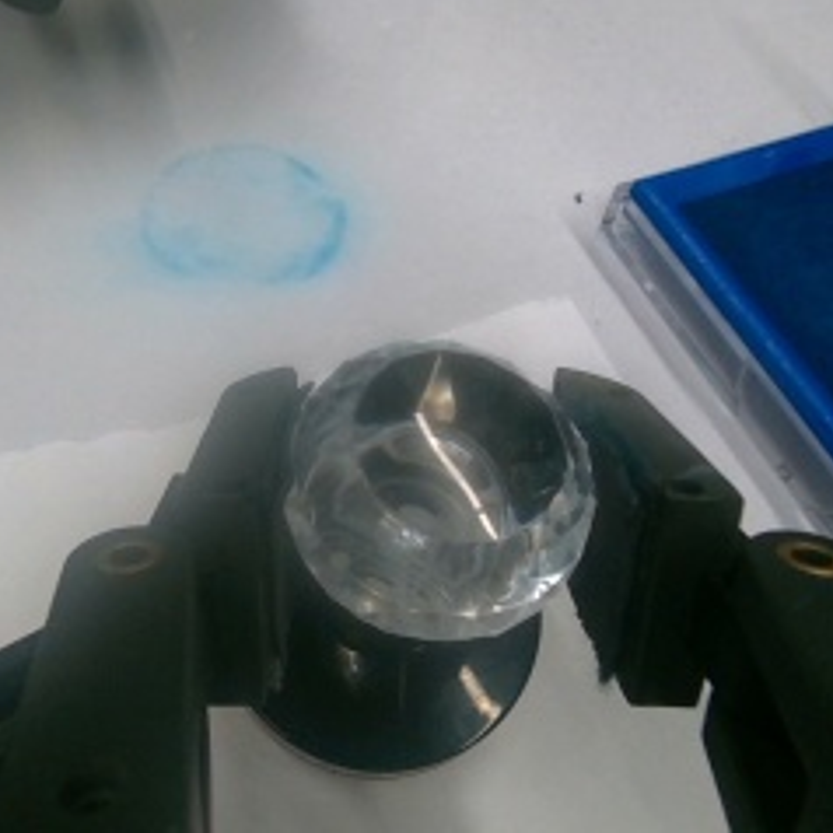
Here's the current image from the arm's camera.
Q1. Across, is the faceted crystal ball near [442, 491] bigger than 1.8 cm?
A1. yes

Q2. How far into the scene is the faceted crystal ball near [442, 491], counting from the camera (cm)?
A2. 8.5

